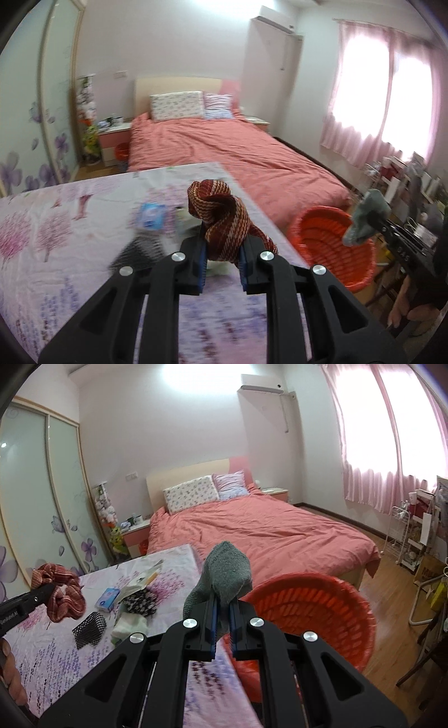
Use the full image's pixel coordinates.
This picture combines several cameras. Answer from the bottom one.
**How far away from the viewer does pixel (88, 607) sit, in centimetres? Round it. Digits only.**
34

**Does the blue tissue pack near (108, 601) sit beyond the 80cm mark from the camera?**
No

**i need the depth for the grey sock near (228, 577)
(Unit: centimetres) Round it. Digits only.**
10

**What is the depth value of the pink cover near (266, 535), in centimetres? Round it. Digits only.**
112

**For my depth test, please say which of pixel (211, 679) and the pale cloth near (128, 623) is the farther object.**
pale cloth near (128, 623)

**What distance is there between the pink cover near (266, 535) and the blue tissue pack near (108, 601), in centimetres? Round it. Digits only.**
99

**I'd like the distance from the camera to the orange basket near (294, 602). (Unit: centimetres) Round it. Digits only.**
38

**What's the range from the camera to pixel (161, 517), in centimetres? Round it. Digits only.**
187

